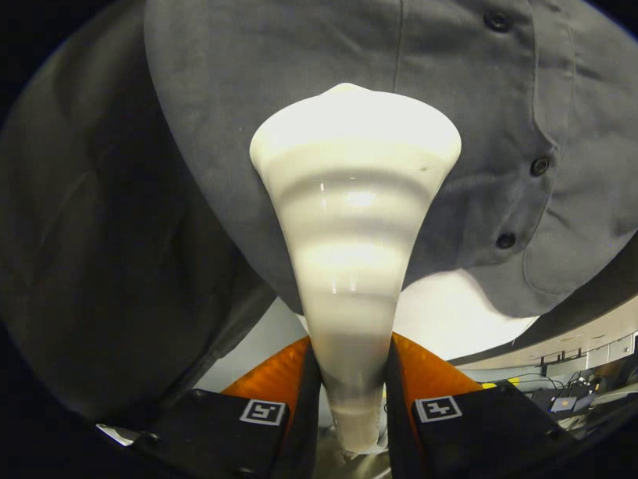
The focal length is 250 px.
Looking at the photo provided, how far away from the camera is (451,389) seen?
0.073m

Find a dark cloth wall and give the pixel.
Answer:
[87, 256]

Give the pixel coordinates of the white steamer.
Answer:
(349, 256)

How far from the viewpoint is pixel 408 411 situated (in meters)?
0.065

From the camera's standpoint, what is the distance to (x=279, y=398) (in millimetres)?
80

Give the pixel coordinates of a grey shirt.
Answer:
(329, 44)

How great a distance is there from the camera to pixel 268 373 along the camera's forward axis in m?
0.099
